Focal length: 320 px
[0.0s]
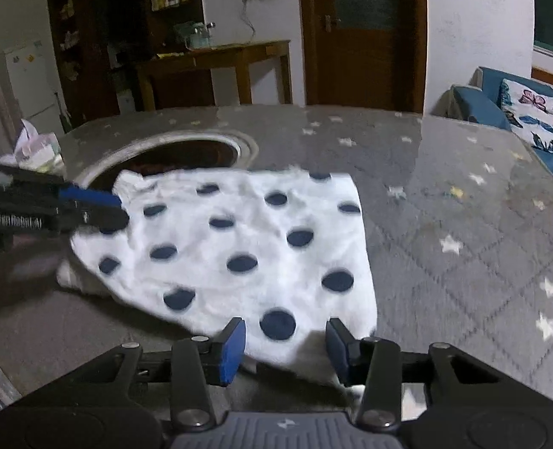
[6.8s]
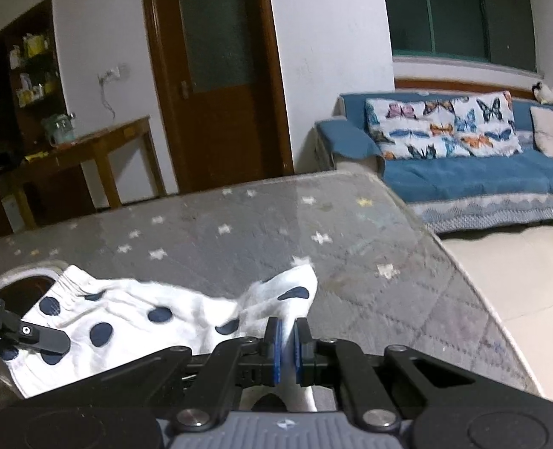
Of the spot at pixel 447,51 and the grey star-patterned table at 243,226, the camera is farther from the spot at pixel 447,51.
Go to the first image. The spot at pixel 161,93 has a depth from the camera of 2.73 m.
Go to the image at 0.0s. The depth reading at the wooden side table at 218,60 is 1.56 m.
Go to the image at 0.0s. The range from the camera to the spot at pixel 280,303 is 0.19 m.
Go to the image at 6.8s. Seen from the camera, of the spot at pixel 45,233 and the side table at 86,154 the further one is the side table at 86,154.
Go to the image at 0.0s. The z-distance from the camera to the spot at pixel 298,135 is 0.49 m.
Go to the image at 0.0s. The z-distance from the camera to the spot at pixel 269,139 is 0.49 m.
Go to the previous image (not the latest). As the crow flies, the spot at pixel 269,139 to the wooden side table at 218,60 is 1.35 m.
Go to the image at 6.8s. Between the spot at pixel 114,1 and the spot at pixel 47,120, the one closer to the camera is the spot at pixel 114,1.
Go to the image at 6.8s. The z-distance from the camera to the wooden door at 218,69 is 2.18 m.
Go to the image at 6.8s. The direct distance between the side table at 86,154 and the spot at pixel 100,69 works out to 0.98 m.
